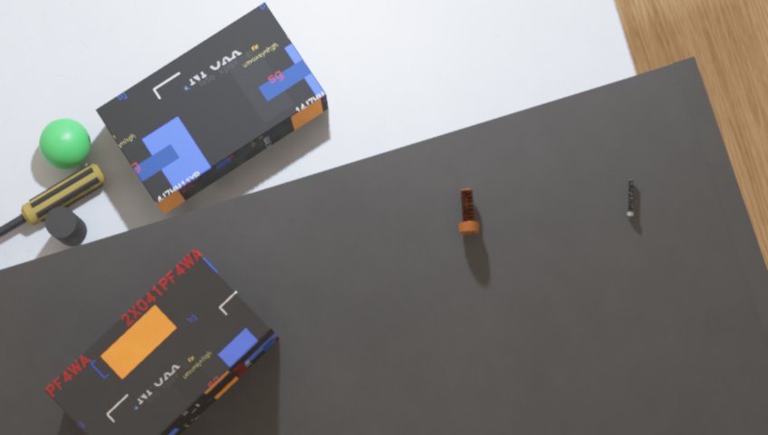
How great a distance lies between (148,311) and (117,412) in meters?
0.060

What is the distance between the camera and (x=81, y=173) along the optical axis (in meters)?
1.518

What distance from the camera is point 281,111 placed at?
4.871ft

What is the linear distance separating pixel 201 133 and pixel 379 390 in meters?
0.432

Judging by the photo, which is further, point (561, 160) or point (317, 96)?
point (317, 96)

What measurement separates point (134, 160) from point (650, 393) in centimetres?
53.9

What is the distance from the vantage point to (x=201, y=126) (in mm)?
1483

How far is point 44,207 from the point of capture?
1514 mm

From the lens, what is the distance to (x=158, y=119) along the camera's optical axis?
1.484 m

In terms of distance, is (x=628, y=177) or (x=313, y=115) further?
(x=313, y=115)

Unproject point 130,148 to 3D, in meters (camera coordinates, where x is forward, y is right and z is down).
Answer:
(1.481, -0.206, -0.056)

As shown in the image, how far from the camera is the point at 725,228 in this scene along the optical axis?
3.704 feet

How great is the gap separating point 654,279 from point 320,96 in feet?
1.459

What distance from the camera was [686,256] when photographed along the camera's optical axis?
1.127 metres

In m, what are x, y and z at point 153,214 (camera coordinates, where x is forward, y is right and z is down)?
(1.533, -0.194, -0.003)

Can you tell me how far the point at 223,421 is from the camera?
111.3cm

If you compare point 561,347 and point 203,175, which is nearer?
point 561,347
